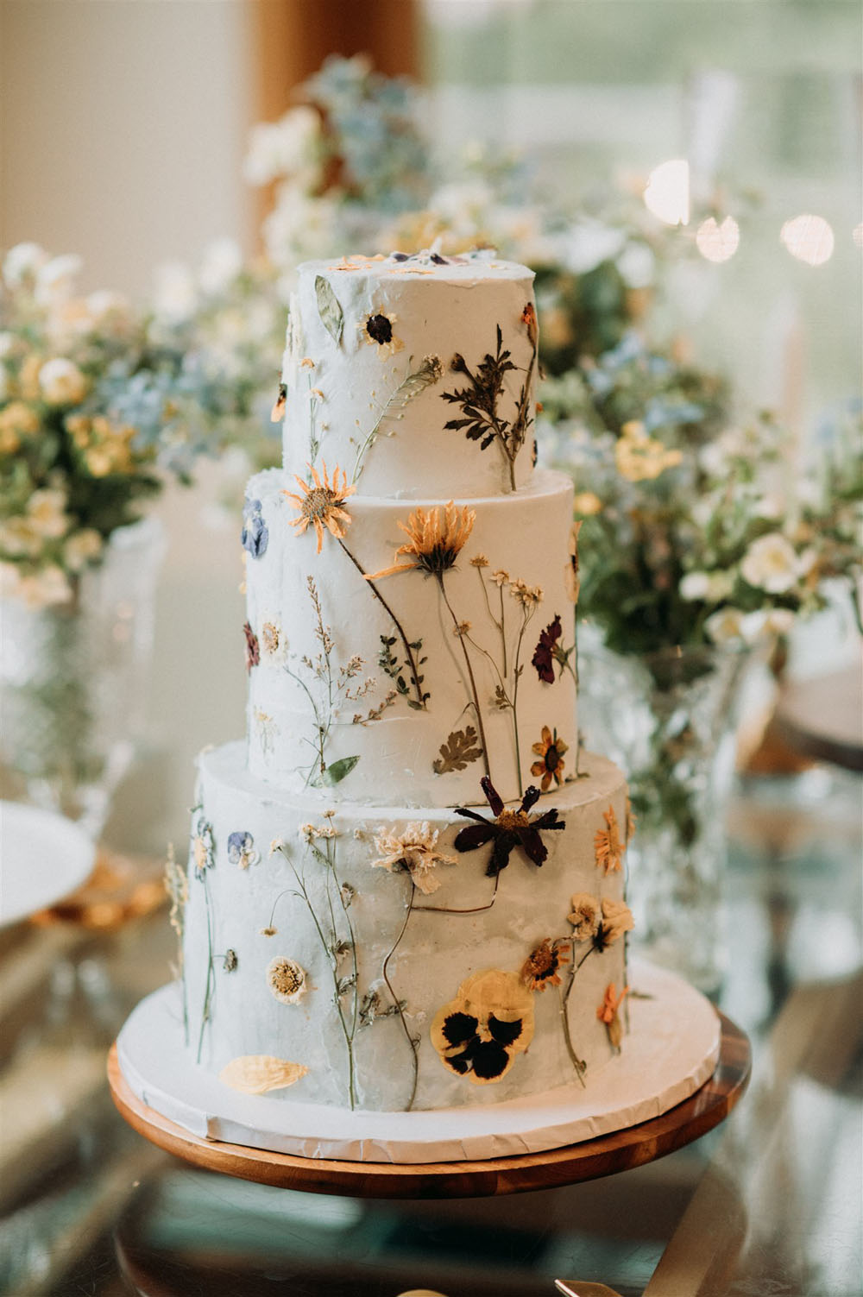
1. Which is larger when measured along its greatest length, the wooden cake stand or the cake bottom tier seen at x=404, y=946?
wooden cake stand
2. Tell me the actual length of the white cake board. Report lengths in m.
0.253
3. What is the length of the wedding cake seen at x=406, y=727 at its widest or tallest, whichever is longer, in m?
0.379
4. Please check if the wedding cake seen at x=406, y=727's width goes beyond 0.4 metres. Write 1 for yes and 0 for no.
0
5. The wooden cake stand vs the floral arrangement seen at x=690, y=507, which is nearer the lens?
wooden cake stand
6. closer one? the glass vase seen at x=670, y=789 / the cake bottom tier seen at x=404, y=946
cake bottom tier
